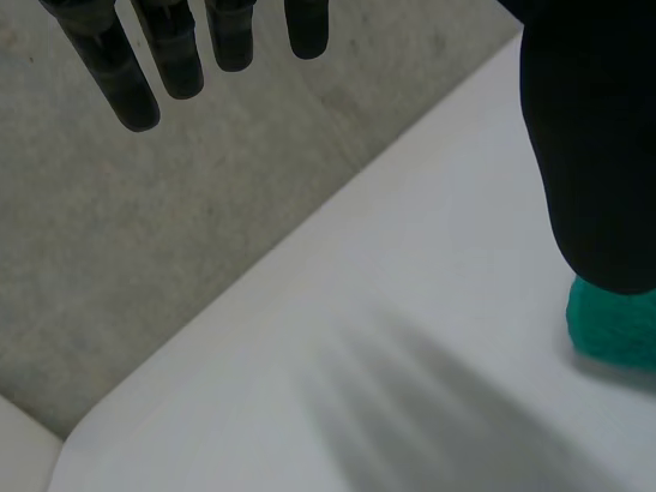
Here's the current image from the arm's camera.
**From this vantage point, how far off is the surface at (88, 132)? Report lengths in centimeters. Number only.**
58.2

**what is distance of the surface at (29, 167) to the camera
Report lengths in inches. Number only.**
22.4

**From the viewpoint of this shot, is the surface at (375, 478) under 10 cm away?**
no

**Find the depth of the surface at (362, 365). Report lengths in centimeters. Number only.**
33.4

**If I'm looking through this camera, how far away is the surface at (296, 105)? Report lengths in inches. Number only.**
25.9

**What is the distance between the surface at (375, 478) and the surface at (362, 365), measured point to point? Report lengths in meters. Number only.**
0.091

